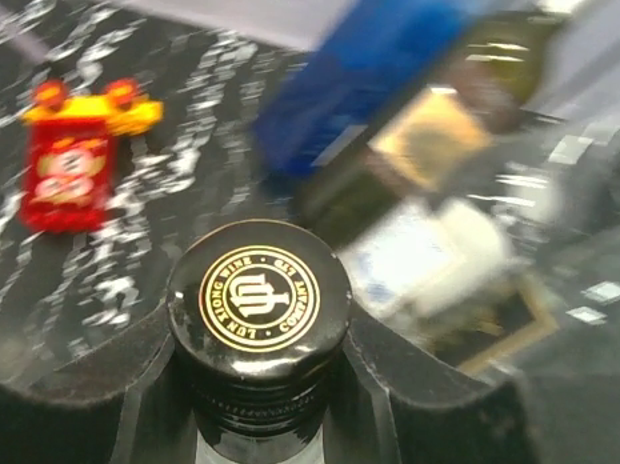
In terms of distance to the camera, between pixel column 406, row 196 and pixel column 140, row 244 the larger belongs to pixel column 140, row 244.
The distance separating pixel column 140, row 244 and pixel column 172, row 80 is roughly 0.19m.
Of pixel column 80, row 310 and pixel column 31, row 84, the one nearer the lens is pixel column 80, row 310.
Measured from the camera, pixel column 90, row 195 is 0.43m away.
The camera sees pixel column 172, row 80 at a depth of 0.54m.
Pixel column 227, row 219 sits 0.46m from the camera.
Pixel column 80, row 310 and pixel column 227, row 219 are 0.14m apart.
